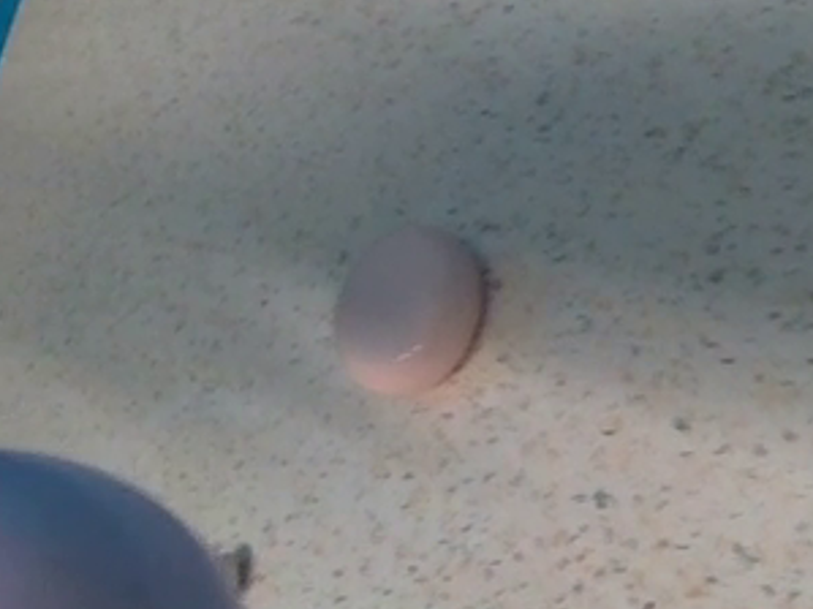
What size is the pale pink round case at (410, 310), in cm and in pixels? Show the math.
Real size ≈ 4.8 cm
Edge pixels: (383, 394), (438, 229)
Size in pixels = √((438 - 383)² + (394 - 229)²) = 174 px
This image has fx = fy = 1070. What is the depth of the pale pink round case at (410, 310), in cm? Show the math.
Depth = focal length × real size / size in pixels = 1070 × 4.8 / 174 = 29.5 cm
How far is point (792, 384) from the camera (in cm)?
22.5
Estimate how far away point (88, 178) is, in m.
0.50
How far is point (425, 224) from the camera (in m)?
0.32
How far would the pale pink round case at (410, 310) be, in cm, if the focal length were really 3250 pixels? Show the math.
Depth = focal length × real size / size in pixels = 3250 × 4.8 / 174 = 89.7 cm
